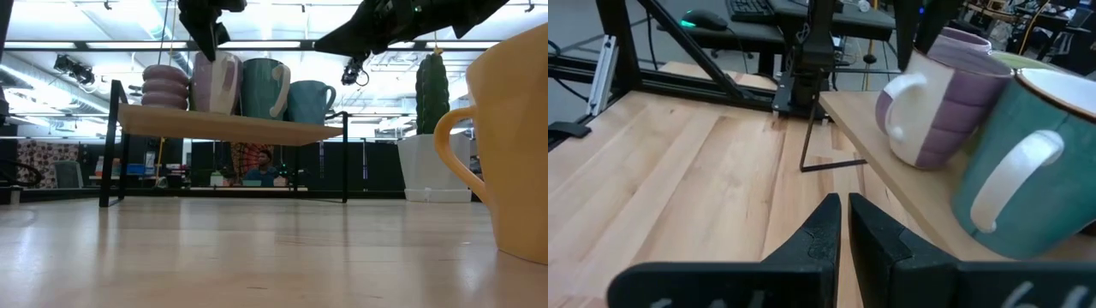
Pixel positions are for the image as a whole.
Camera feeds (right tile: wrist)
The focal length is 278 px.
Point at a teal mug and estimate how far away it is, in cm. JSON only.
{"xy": [1028, 163], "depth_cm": 14.7}
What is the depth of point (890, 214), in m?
0.43
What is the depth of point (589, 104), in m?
0.49
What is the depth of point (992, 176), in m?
0.16
